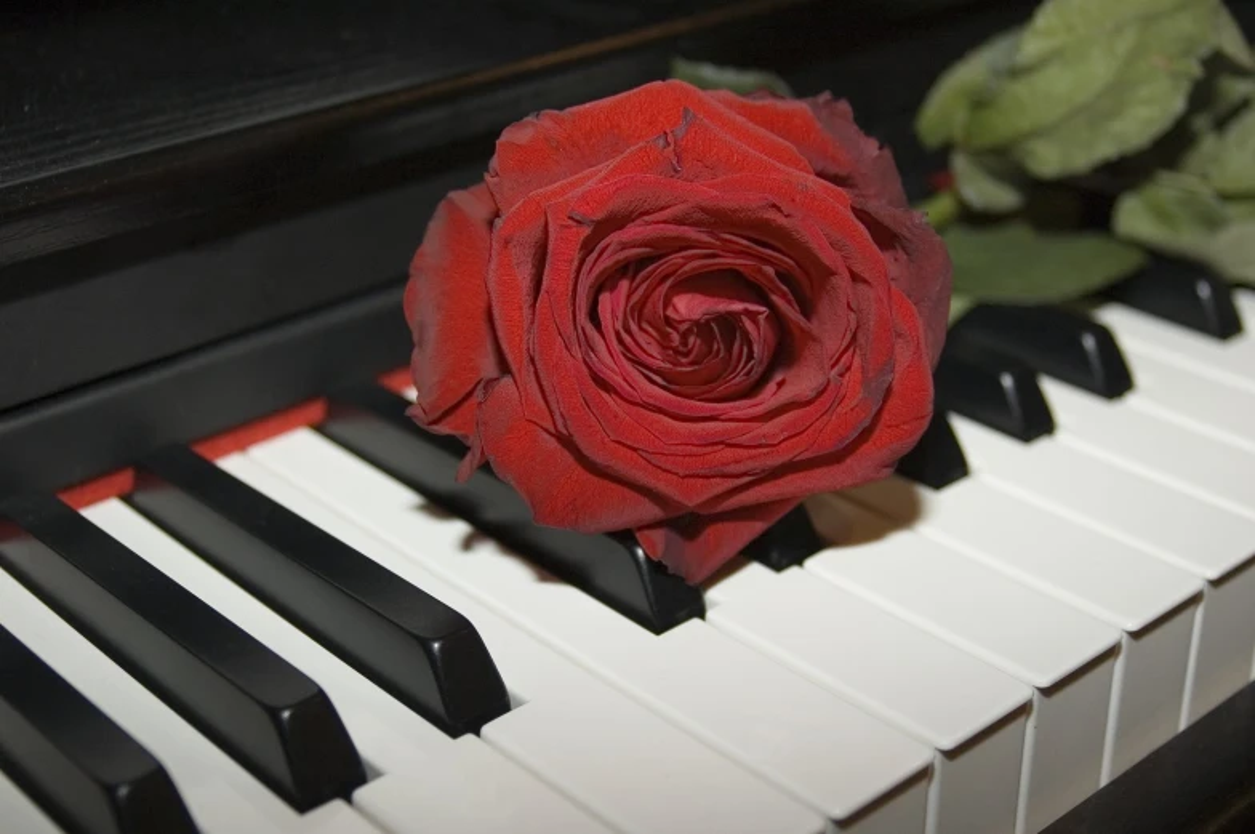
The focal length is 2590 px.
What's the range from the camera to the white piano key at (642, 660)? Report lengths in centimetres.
42.4 centimetres
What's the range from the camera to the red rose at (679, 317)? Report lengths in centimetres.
41.4 centimetres
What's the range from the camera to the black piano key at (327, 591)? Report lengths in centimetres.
42.7 centimetres
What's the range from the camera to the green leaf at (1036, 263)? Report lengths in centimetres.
55.0 centimetres
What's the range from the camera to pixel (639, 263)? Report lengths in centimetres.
41.5 centimetres
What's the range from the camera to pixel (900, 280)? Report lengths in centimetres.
42.2 centimetres
